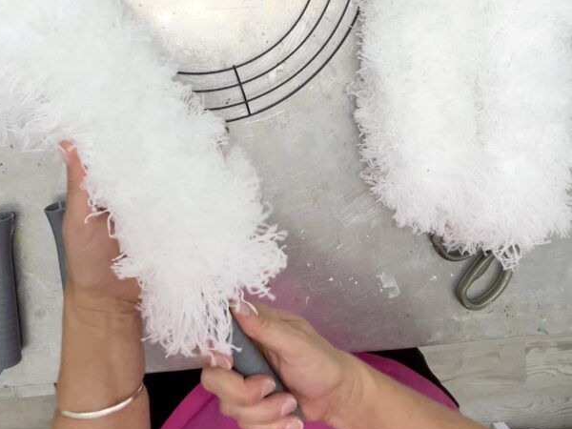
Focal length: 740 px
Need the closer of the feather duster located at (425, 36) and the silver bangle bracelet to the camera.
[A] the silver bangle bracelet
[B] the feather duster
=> A
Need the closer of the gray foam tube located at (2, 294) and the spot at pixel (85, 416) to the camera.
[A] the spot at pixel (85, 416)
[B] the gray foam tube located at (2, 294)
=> A
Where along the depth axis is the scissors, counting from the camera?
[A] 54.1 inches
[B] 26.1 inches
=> B
